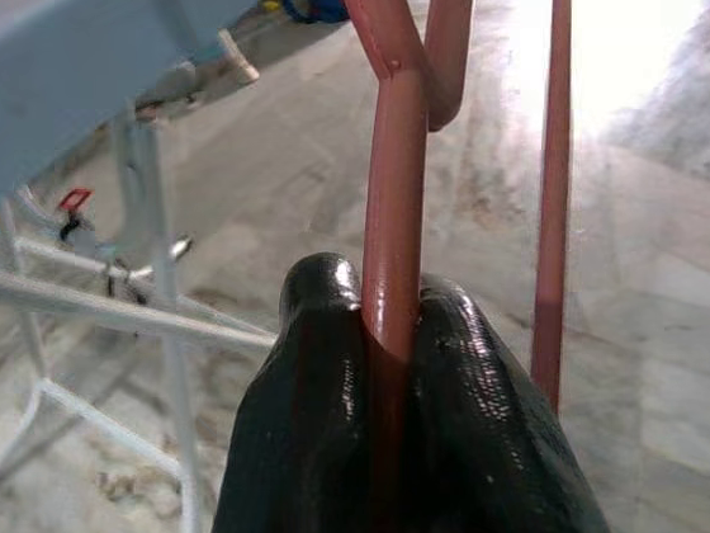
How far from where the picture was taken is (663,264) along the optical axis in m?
0.886

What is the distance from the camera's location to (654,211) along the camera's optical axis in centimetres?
95.9

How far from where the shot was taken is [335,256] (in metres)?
0.087

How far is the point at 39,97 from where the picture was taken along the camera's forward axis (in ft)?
0.532

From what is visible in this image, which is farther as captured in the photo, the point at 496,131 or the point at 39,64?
the point at 496,131

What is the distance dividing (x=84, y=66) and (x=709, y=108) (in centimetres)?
131.1

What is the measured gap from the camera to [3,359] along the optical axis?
0.999 metres

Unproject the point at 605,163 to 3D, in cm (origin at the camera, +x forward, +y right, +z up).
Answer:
(106.3, 51.8, 21.4)

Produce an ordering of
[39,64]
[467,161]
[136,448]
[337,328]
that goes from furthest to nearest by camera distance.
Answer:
[467,161]
[136,448]
[39,64]
[337,328]

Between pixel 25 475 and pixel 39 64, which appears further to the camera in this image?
pixel 25 475

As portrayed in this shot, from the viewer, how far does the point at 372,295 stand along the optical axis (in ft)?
0.233

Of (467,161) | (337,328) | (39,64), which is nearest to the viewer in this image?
(337,328)

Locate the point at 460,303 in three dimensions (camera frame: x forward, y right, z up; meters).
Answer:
(0.072, 0.015, -0.005)

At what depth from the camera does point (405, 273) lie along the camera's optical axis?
71mm

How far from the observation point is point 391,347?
0.069 m

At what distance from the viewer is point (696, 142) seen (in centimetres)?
105.6

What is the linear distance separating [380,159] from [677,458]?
814mm

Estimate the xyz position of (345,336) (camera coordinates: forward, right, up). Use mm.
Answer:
(66, -1, -9)

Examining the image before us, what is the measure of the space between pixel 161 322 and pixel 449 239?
0.620 meters

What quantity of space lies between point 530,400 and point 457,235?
3.132 ft

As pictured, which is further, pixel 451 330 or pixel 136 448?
pixel 136 448

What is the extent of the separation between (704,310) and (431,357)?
3.090 feet

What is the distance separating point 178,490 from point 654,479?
683 mm
